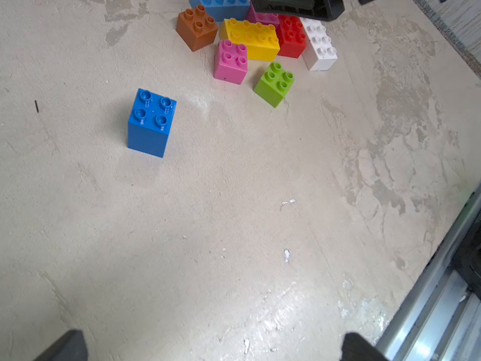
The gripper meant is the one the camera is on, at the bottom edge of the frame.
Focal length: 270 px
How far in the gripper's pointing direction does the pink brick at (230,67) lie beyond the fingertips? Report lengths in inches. ~9.2 in
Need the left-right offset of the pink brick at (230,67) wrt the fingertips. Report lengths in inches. right: 0.6 in
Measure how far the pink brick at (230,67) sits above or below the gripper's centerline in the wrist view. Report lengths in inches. up: 2.8 in
